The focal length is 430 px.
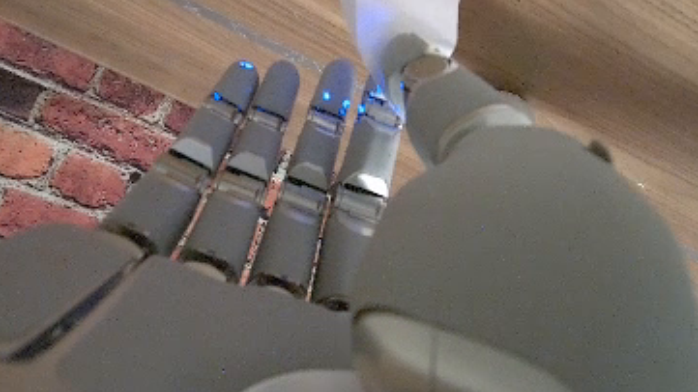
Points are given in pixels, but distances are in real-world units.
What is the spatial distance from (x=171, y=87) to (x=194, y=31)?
0.557 ft

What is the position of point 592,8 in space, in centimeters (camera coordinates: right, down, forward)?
(16.0, -11.5, 29.0)

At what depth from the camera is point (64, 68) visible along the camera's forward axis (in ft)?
1.898

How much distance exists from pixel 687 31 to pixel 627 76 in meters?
0.052

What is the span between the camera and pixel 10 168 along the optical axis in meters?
0.537

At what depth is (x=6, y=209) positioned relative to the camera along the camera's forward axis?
53.0cm

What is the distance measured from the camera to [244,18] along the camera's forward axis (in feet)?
1.318

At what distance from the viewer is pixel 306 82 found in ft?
1.557

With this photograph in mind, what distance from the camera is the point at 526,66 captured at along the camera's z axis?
358mm

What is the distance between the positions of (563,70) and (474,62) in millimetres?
68

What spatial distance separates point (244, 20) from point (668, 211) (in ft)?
1.656

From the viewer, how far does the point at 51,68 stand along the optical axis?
1.879 feet

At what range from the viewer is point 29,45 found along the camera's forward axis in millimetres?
567

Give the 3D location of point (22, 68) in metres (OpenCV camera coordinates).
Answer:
(-0.448, -0.161, 0.560)

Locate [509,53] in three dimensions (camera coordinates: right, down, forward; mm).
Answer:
(128, -106, 349)

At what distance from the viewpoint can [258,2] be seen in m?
0.376

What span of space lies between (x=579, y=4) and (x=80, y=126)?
0.599m
